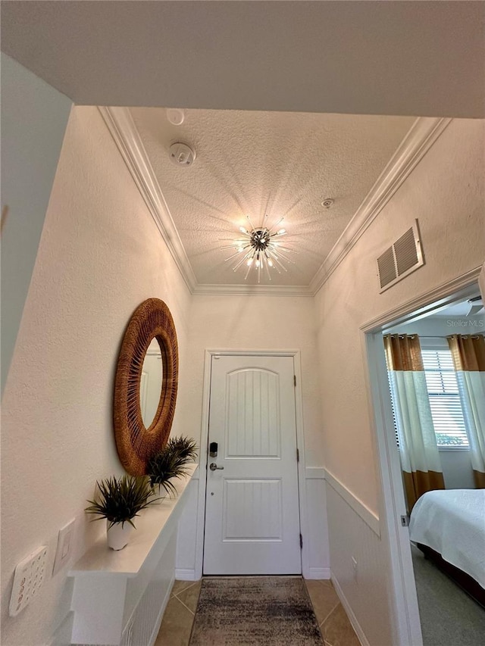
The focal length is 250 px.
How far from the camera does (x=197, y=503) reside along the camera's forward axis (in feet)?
7.75

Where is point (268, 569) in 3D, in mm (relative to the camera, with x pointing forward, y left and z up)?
(2277, -238, -2239)

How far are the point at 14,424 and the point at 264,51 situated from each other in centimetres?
108

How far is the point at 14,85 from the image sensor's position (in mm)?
587

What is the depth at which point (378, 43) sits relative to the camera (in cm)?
57

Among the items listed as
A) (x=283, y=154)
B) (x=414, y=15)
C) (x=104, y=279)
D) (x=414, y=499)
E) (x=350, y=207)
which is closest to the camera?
(x=414, y=15)

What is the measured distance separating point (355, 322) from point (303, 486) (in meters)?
1.71

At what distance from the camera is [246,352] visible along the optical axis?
2.72 m

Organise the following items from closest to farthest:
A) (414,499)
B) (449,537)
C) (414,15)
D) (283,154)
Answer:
(414,15) < (283,154) < (449,537) < (414,499)

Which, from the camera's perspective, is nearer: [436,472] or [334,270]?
[334,270]

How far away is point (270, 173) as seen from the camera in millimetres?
1352

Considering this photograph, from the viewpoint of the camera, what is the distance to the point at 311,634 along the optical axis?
169cm

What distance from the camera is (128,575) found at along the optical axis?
2.58ft

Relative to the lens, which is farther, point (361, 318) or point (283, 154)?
point (361, 318)

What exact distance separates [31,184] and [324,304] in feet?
7.71

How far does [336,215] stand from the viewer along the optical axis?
5.56 feet

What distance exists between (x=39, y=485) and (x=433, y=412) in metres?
4.39

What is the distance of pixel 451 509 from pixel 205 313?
292 centimetres

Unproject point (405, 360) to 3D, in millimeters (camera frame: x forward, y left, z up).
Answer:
(3531, -2302, -534)

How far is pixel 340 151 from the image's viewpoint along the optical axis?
48.1 inches

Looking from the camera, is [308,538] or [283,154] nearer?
[283,154]

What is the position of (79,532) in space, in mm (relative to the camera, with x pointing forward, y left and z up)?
(876, 571, -734)

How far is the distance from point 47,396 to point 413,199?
171 cm
